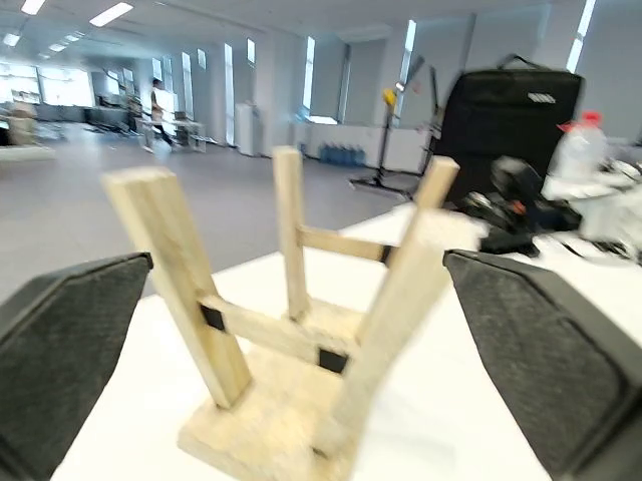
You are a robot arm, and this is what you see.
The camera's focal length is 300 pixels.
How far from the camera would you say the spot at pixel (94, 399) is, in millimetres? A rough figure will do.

Approx. 73 mm.

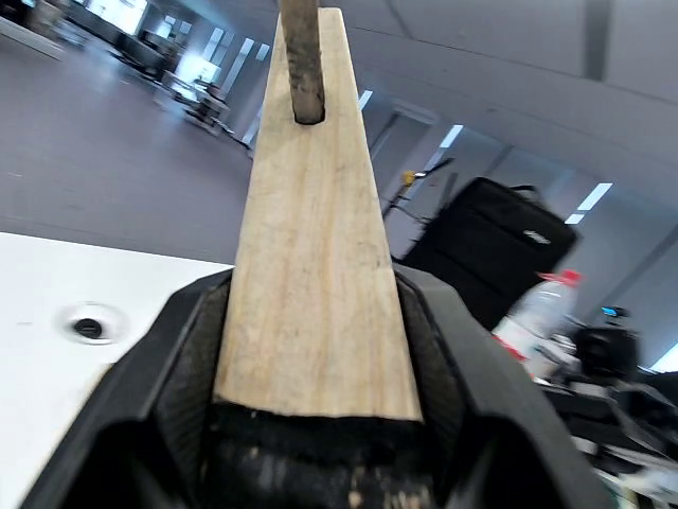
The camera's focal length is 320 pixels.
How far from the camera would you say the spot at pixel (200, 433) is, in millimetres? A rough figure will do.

Approx. 60 mm.

